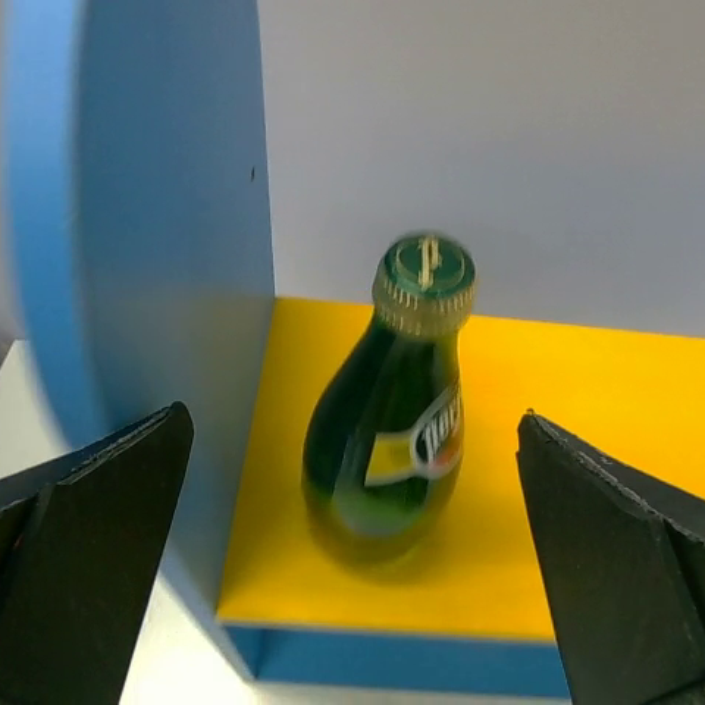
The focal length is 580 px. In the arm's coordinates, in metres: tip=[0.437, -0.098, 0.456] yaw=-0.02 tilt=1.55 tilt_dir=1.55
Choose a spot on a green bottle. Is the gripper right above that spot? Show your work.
Green bottle: pixel (382, 454)
Where the gripper would land: (322, 595)
Gap right in the image: about 0.014 m
Gap up in the image: about 0.018 m
Image right, in the arm's axes = (cos(yaw), sin(yaw)) = (cos(-0.02), sin(-0.02)) = (1.000, -0.020)
Image up, in the arm's axes = (-sin(yaw), cos(yaw)) = (0.020, 1.000)
Move = gap right * image right + gap up * image up = 0.014 * (1.000, -0.020) + 0.018 * (0.020, 1.000) = (0.014, 0.018) m
Goal = tip + move = (0.437, -0.098) + (0.014, 0.018) = (0.451, -0.080) m
Length of the move = sqrt(0.014^2 + 0.018^2) = 0.023 m
Lined up (within 0.02 m)? 0.023 >= 0.02, so no
